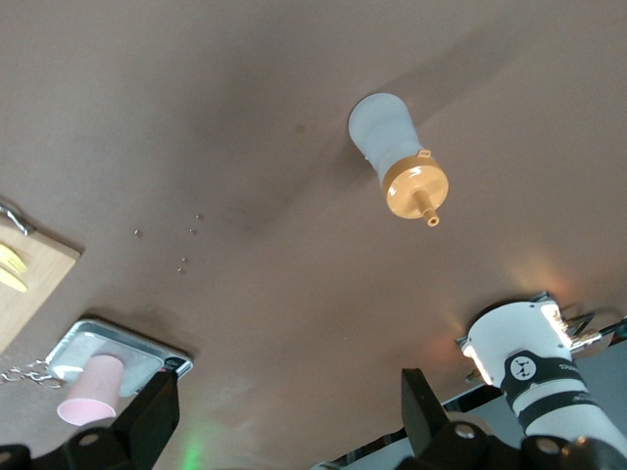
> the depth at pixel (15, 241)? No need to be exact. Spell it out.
forty-eight centimetres
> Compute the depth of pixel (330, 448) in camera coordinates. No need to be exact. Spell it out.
one hundred centimetres
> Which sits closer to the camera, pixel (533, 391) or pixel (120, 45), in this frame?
pixel (120, 45)
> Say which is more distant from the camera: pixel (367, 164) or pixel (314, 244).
pixel (314, 244)
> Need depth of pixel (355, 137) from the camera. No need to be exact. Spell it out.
forty-three centimetres
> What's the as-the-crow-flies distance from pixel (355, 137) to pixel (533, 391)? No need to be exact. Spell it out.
forty-seven centimetres
